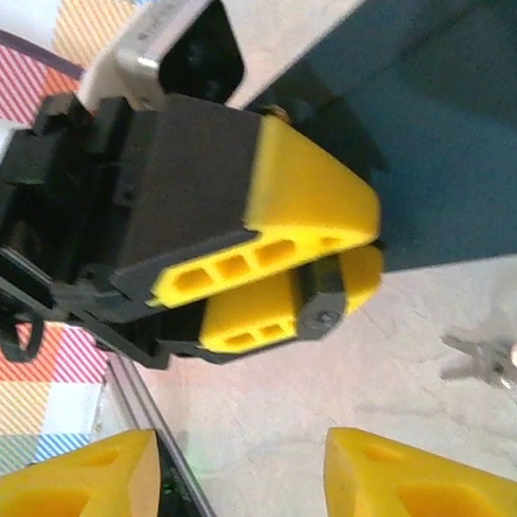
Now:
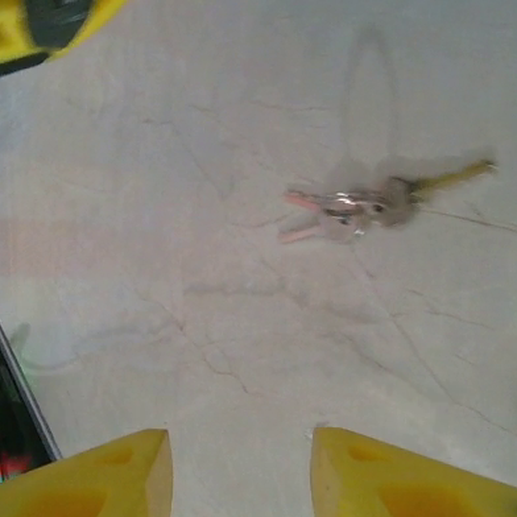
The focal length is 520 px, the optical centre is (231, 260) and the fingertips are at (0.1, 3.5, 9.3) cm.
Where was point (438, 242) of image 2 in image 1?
out of view
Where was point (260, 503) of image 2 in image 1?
out of view
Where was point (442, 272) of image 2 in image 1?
out of view
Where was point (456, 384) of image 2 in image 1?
out of view
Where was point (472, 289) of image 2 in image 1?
out of view
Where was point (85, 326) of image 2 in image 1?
[258, 435]
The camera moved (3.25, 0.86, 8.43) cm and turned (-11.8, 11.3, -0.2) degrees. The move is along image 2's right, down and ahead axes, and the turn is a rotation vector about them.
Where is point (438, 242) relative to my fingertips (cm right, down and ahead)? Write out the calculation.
In image 1: out of view, so can't triangulate
Depth by eye ≈ 15.2 cm
Right of the camera = (x − centre x) × depth ÷ focal length = (438 − 231) × 15.2 ÷ 520 = 6.1 cm
Down from the camera = (y − centre y) × depth ÷ focal length = (242 − 260) × 15.2 ÷ 520 = -0.5 cm
From the fingertips = (right, down, depth) − fingertips = (6.1, -0.5, 15.2) − (0.1, 3.5, 9.3) = (6.0, -4.0, 5.9) cm
Between the fingers? no
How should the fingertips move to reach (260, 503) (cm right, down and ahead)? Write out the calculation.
In image 1: out of view, so can't triangulate
Depth by eye ≈ 20.4 cm
Right of the camera = (x − centre x) × depth ÷ focal length = (260 − 231) × 20.4 ÷ 520 = 1.1 cm
Down from the camera = (y − centre y) × depth ÷ focal length = (503 − 260) × 20.4 ÷ 520 = 9.5 cm
From the fingertips = (right, down, depth) − fingertips = (1.1, 9.5, 20.4) − (0.1, 3.5, 9.3) = (1.0, 6.0, 11.1) cm
Between the fingers? no
